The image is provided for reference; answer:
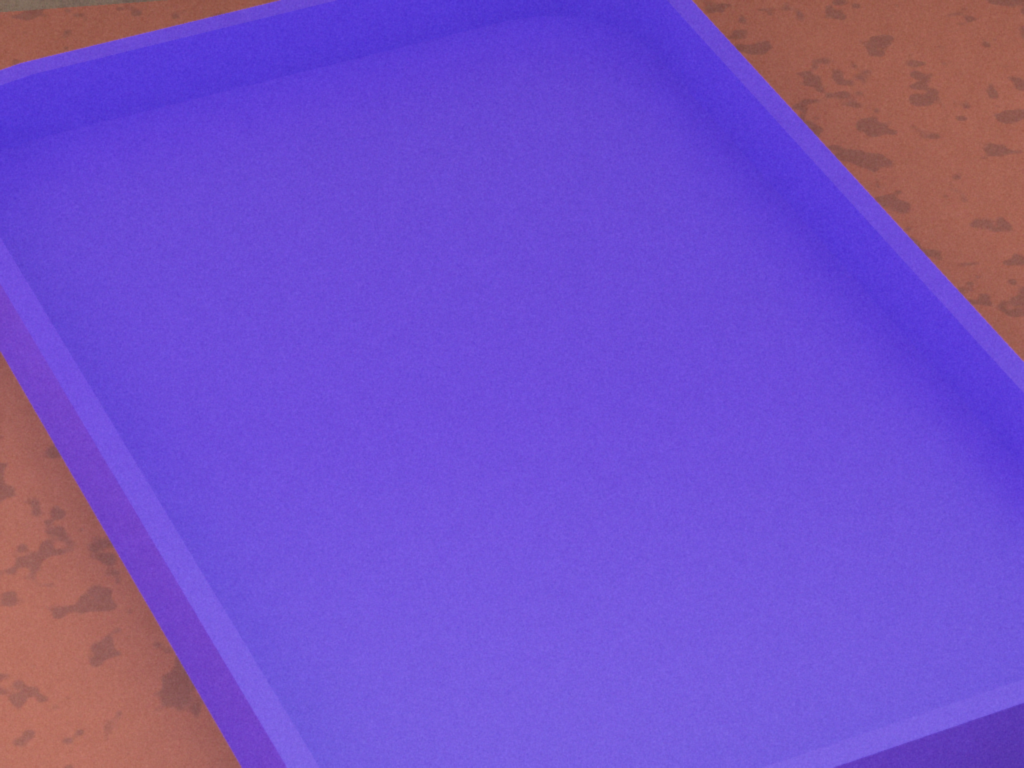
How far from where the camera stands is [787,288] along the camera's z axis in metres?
0.632

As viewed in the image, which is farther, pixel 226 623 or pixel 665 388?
pixel 665 388

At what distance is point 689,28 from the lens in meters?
0.670

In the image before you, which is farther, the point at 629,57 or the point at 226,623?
the point at 629,57

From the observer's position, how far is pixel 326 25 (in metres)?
0.676

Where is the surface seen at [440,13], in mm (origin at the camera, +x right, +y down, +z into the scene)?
(-14, -71, 687)

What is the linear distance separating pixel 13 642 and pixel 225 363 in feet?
0.237

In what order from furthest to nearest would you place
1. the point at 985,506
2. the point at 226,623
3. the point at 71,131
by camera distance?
the point at 71,131
the point at 985,506
the point at 226,623

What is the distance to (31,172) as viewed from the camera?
0.654m

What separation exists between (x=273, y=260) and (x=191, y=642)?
104mm

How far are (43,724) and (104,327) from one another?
3.67 inches

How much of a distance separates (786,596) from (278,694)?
8.3 centimetres

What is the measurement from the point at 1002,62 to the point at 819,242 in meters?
0.074

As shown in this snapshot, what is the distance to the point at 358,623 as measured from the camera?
1.850ft

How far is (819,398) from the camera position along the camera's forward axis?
609 mm

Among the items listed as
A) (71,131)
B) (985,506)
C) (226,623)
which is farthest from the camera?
(71,131)

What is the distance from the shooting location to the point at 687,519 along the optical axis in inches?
23.01

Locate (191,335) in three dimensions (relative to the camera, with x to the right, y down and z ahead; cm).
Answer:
(-5.5, -0.8, 61.9)

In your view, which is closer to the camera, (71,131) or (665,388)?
(665,388)

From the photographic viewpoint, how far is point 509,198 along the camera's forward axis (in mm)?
651

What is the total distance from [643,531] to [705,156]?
0.343 feet

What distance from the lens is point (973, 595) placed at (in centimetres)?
57.2

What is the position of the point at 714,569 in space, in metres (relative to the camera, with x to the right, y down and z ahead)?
(0.032, 0.030, 0.575)
